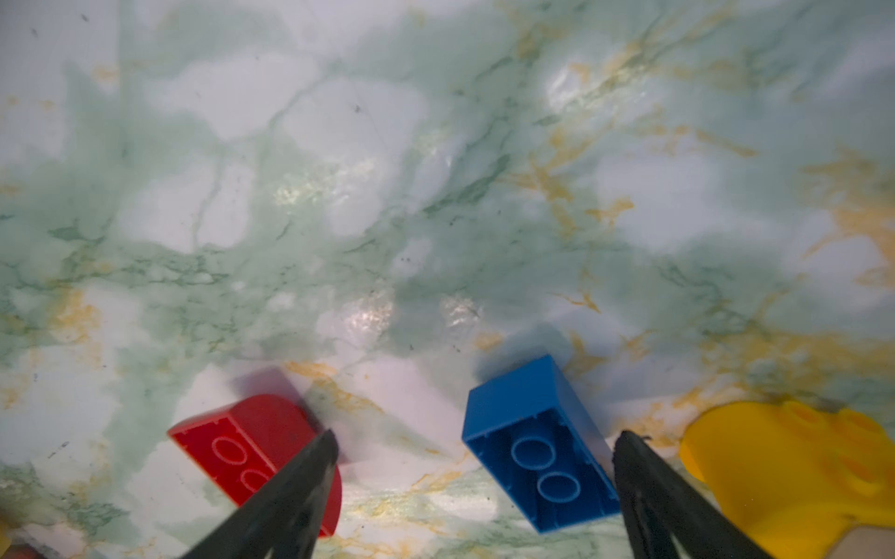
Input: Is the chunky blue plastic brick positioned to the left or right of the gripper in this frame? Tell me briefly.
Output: My answer: right.
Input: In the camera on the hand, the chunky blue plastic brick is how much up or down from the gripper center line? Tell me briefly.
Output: Around 0.006m up, I think.
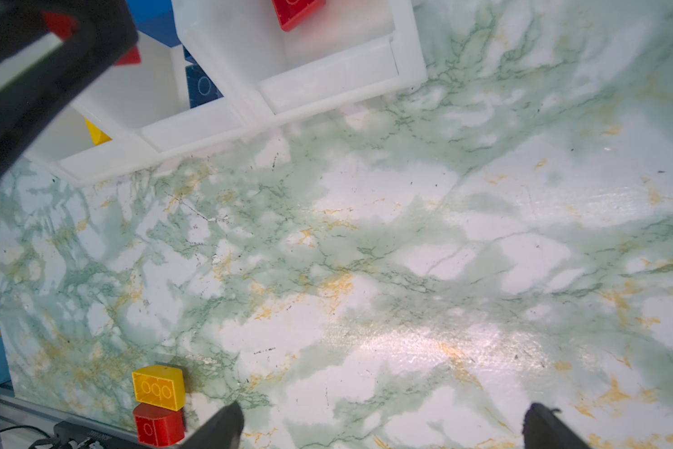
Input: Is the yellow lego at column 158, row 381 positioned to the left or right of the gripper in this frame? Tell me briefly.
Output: My answer: left.
